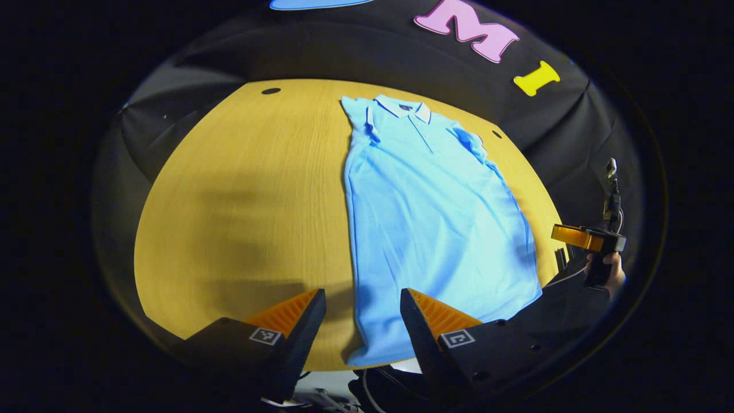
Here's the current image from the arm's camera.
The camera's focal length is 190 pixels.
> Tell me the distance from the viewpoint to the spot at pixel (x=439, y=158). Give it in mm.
327
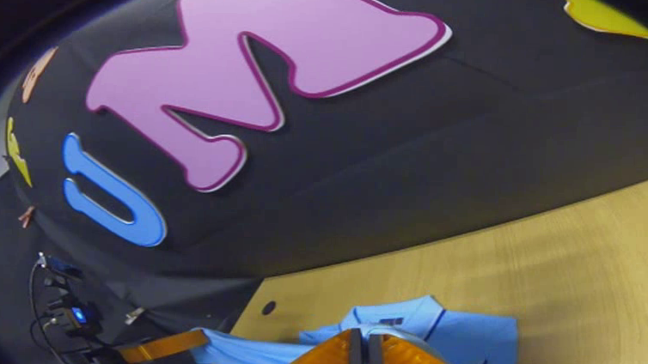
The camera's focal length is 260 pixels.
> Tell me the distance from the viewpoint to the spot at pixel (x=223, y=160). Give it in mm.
360
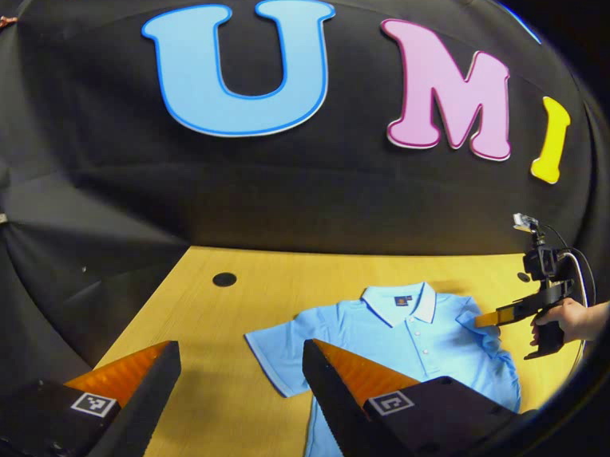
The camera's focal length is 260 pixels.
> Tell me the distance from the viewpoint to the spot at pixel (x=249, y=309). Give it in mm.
451
